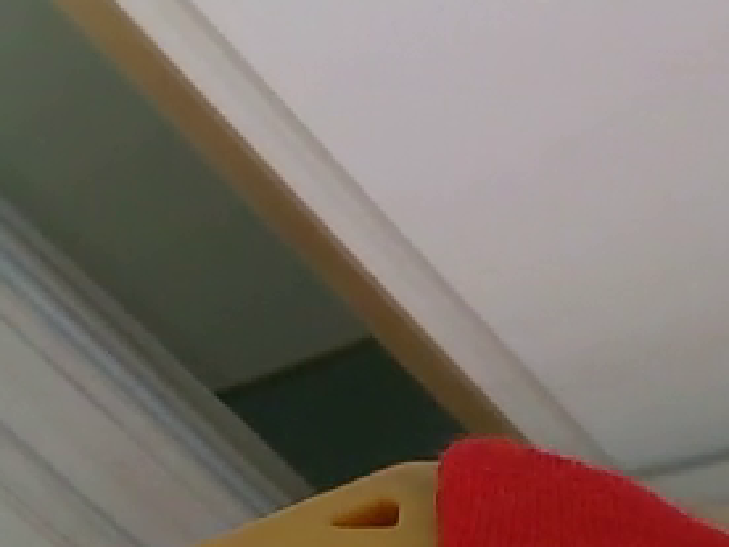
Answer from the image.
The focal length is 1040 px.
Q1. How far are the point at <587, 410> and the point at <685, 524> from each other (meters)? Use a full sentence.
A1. As the crow flies, the point at <587, 410> to the point at <685, 524> is 0.941 m.

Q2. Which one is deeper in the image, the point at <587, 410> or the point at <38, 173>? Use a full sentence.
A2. Between the point at <38, 173> and the point at <587, 410>, the more distant from the lens is the point at <38, 173>.

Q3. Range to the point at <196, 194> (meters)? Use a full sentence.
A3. From the viewpoint of this photo, the point at <196, 194> is 3.225 m away.

